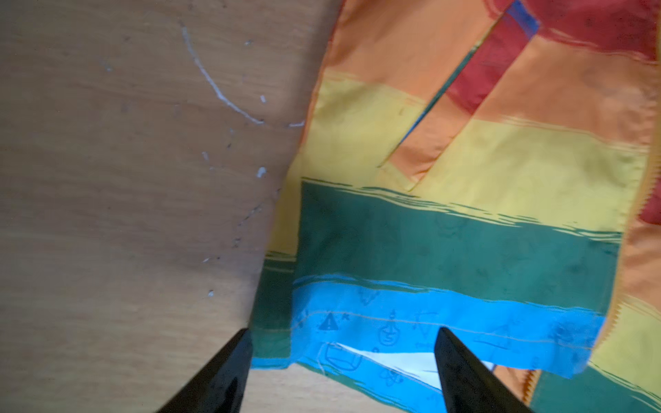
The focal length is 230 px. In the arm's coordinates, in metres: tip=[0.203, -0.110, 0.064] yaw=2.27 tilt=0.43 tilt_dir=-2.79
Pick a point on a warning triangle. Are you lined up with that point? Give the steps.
Warning triangle: pixel (328, 321)
Where the gripper would land: (320, 287)
Gap right in the picture ≈ 0.005 m
Gap up in the picture ≈ -0.022 m
Picture right, in the arm's axes = (cos(yaw), sin(yaw)) = (cos(2.27), sin(2.27)) = (-0.644, 0.765)
Picture up, in the arm's axes = (-sin(yaw), cos(yaw)) = (-0.765, -0.644)
Move = gap right × picture right + gap up × picture up = 0.005 × (-0.644, 0.765) + (-0.022) × (-0.765, -0.644) = (0.014, 0.018) m
New position = tip + move = (0.203, -0.110) + (0.014, 0.018) = (0.217, -0.092) m
Distance to move = √(0.014² + 0.018²) = 0.023 m
Lined up (within 0.02 m)? 0.023 ≥ 0.02, so no
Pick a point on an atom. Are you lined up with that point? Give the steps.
Atom: pixel (391, 377)
Where the gripper would land: (320, 287)
Gap right in the picture ≈ 0.049 m
Gap up in the picture ≈ -0.063 m
Picture right, in the arm's axes = (cos(yaw), sin(yaw)) = (cos(2.27), sin(2.27)) = (-0.644, 0.765)
Picture up, in the arm's axes = (-sin(yaw), cos(yaw)) = (-0.765, -0.644)
Move = gap right × picture right + gap up × picture up = 0.049 × (-0.644, 0.765) + (-0.063) × (-0.765, -0.644) = (0.017, 0.078) m
New position = tip + move = (0.203, -0.110) + (0.017, 0.078) = (0.220, -0.032) m
Distance to move = √(0.017² + 0.078²) = 0.080 m
Lined up (within 0.02 m)? 0.080 ≥ 0.02, so no
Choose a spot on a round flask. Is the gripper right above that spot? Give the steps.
Round flask: pixel (388, 334)
Where the gripper would land: (320, 287)
Gap right in the picture ≈ 0.045 m
Gap up in the picture ≈ -0.032 m
Picture right, in the arm's axes = (cos(yaw), sin(yaw)) = (cos(2.27), sin(2.27)) = (-0.644, 0.765)
Picture up, in the arm's axes = (-sin(yaw), cos(yaw)) = (-0.765, -0.644)
Move = gap right × picture right + gap up × picture up = 0.045 × (-0.644, 0.765) + (-0.032) × (-0.765, -0.644) = (-0.004, 0.055) m
New position = tip + move = (0.203, -0.110) + (-0.004, 0.055) = (0.199, -0.055) m
Distance to move = √((-0.004)² + 0.055²) = 0.055 m
Lined up (within 0.02 m)? 0.055 ≥ 0.02, so no
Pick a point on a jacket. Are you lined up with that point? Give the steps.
Jacket: pixel (454, 246)
Where the gripper would land: (320, 287)
Gap right in the picture ≈ 0.083 m
Gap up in the picture ≈ 0.023 m
Picture right, in the arm's axes = (cos(yaw), sin(yaw)) = (cos(2.27), sin(2.27)) = (-0.644, 0.765)
Picture up, in the arm's axes = (-sin(yaw), cos(yaw)) = (-0.765, -0.644)
Move = gap right × picture right + gap up × picture up = 0.083 × (-0.644, 0.765) + 0.023 × (-0.765, -0.644) = (-0.071, 0.049) m
New position = tip + move = (0.203, -0.110) + (-0.071, 0.049) = (0.132, -0.061) m
Distance to move = √((-0.071)² + 0.049²) = 0.086 m
Lined up (within 0.02 m)? 0.086 ≥ 0.02, so no
